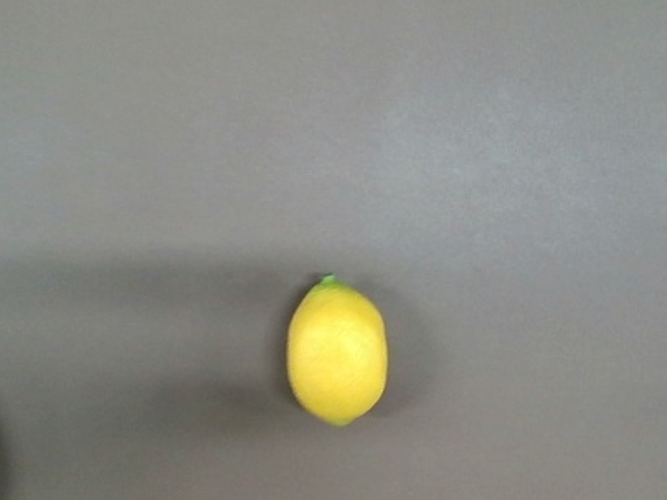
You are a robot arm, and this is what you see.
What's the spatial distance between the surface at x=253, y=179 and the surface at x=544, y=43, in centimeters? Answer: approx. 20.4 cm
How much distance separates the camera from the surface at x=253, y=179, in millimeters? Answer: approx. 420 mm
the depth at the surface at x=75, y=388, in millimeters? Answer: approx. 433 mm
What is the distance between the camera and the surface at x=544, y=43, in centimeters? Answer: approx. 40.6 cm
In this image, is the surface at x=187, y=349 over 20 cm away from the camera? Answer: yep
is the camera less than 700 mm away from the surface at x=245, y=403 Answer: yep
